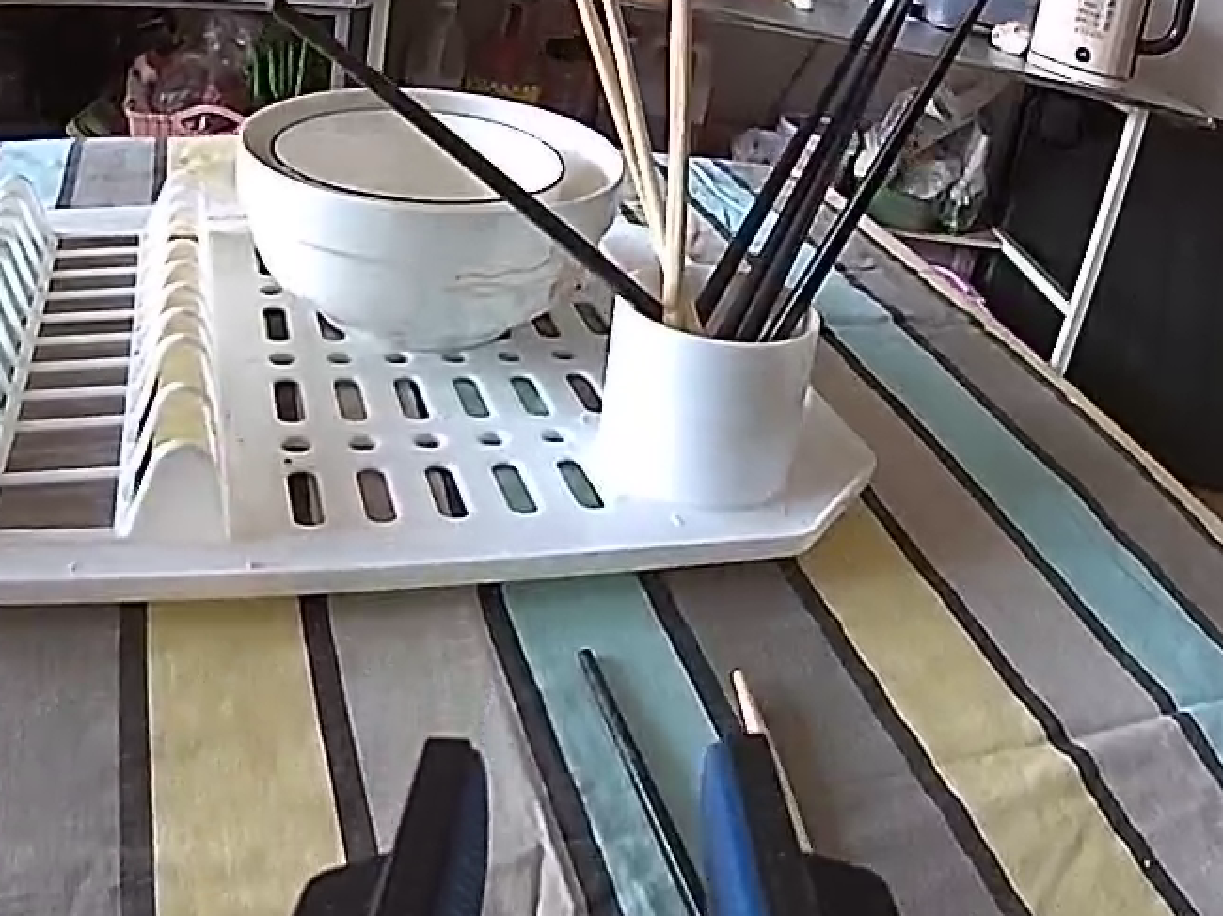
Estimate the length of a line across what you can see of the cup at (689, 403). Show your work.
True size ≈ 6.5 cm
Opposite edges: (604, 392), (804, 419)
Size in the image = √((804 − 604)² + (419 − 392)²) = 202 px
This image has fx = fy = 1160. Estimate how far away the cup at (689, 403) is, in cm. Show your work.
Distance = focal length × true size ÷ size in the image = 1160 × 6.5 ÷ 202 = 37.3 cm
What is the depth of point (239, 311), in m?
0.461
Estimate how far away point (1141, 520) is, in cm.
44.3
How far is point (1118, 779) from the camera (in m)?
0.309
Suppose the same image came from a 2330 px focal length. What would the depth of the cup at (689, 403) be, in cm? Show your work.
Distance = focal length × true size ÷ size in the image = 2330 × 6.5 ÷ 202 = 75.0 cm
